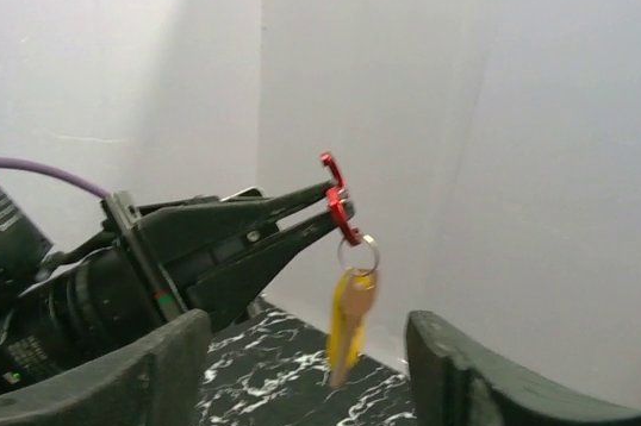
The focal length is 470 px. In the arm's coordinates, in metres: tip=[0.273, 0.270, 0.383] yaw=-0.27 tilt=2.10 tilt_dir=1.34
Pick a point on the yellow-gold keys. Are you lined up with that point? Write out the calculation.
Yellow-gold keys: pixel (348, 313)
Spot straight below the gripper: below the image
Offset right in the image: about 0.017 m
Offset up in the image: about 0.037 m
Image right, in the arm's axes = (cos(yaw), sin(yaw)) = (cos(-0.27), sin(-0.27)) = (0.964, -0.267)
Image up, in the arm's axes = (-sin(yaw), cos(yaw)) = (0.267, 0.964)
Move = offset right * image right + offset up * image up = 0.017 * (0.964, -0.267) + 0.037 * (0.267, 0.964) = (0.026, 0.031) m
Target = tip + move = (0.273, 0.270) + (0.026, 0.031) = (0.299, 0.301) m
Length of the move = sqrt(0.026^2 + 0.031^2) = 0.040 m
Lined up (within 0.02 m)? 0.040 >= 0.02, so no
